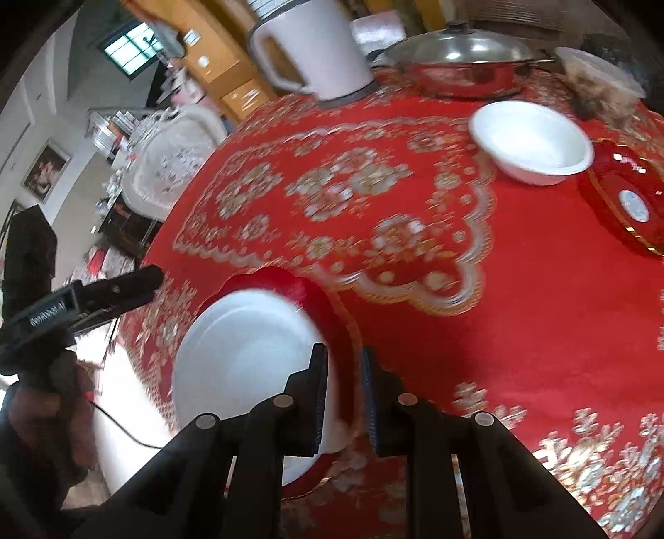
Which of the two, the spot at 178,303 or the spot at 348,380, is further from the camera? the spot at 178,303
So how much further back is the spot at 185,197 than the spot at 479,116, then? Write numbers in words. thirty-seven centimetres
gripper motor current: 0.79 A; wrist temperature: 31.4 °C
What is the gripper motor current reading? The gripper motor current is 0.79 A.
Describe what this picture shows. Two dark gripper fingers reach over a table with a red and gold patterned cloth, which holds white and red dishes, a lidded pan and a kettle-like jug.
Which one is farther, camera-wise: the white plate at pixel 245,352 or the spot at 383,69? the spot at 383,69
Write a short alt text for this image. A black gripper above a decorated table set with dishes and cookware.
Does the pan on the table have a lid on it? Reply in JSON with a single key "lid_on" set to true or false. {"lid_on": true}
Can you tell how far the white bowl at pixel 531,141 is from the camera? Write numbers in words. nineteen centimetres
